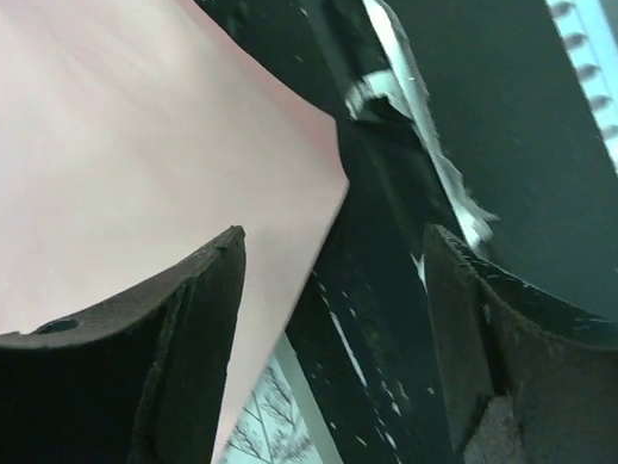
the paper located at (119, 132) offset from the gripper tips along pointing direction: 5.4 cm
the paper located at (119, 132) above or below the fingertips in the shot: above
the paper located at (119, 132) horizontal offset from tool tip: left: 8.6 cm
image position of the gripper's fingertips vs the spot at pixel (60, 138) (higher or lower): lower
